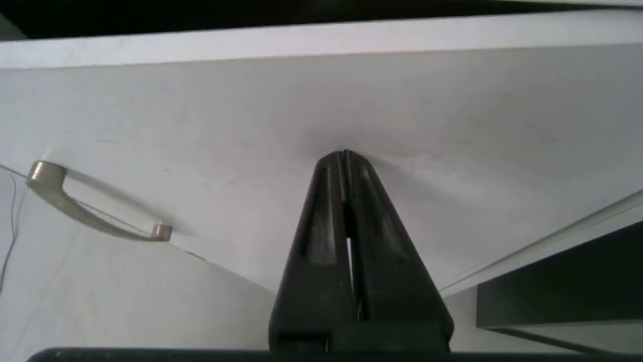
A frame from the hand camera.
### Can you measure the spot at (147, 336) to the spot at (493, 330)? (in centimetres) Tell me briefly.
Going straight from the spot at (147, 336) to the spot at (493, 330) covers 90.4 cm.

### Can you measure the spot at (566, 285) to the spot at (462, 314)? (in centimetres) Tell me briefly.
Going straight from the spot at (566, 285) to the spot at (462, 314) covers 39.7 cm.

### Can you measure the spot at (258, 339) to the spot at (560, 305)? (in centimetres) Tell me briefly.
Going straight from the spot at (258, 339) to the spot at (560, 305) covers 67.0 cm.

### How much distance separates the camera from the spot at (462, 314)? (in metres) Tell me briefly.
The spot at (462, 314) is at a depth of 0.827 m.

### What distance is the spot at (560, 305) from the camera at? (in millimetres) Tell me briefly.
The camera sees the spot at (560, 305) at a depth of 484 mm.

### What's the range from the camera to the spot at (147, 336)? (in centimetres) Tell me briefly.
From the viewpoint of this photo, the spot at (147, 336) is 88.9 cm away.

